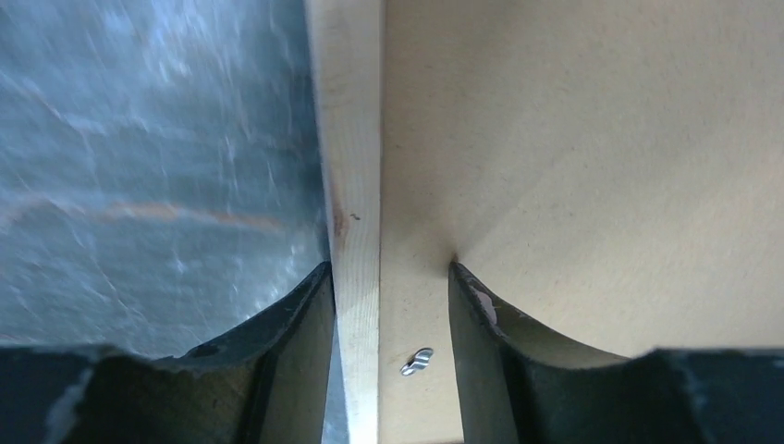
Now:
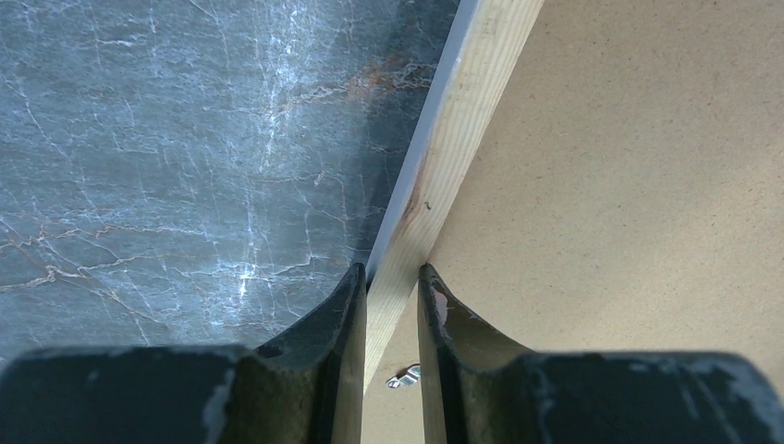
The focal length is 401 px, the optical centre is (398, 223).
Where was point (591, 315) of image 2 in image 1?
[696, 136]
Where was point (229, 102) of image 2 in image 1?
out of view
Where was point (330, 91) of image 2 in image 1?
out of view
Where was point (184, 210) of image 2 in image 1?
out of view
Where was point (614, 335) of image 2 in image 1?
[702, 177]
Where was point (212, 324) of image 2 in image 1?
[108, 22]
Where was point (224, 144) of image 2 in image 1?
out of view
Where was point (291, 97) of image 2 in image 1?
out of view
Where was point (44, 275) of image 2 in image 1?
out of view
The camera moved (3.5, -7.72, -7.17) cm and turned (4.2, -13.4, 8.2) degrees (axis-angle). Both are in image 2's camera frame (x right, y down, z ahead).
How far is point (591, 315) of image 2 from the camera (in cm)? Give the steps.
Match in image 1: (696, 136)
Lens distortion: small
Without the rotation = (696, 136) rotated by (-4.2, 13.4, -8.2) degrees = (848, 91)
Disparity in x = 848 - 591 = 257 px
Pixels from centre = 848 - 398 = 450 px
Depth = (focal length * move right - pixels from centre * move ahead) / disparity = (401 * 3.5 - 450 * (-7.17)) / 257 = (1403.5 - (-3226.5)) / 257 = 4630 / 257 = 18.0 cm
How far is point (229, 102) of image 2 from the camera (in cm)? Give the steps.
Match in image 1: out of view, so can't triangulate
Depth by eye ~ 12.5 cm
